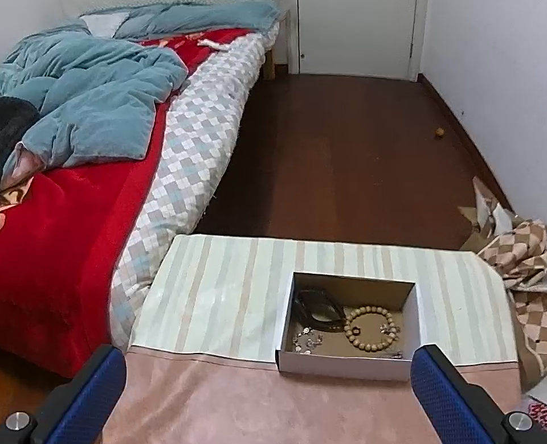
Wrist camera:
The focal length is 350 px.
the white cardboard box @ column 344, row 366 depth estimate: 389 mm
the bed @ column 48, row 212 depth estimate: 588 mm
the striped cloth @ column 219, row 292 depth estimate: 523 mm
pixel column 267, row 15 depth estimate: 1656 mm
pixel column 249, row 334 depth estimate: 470 mm
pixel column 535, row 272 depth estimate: 724 mm
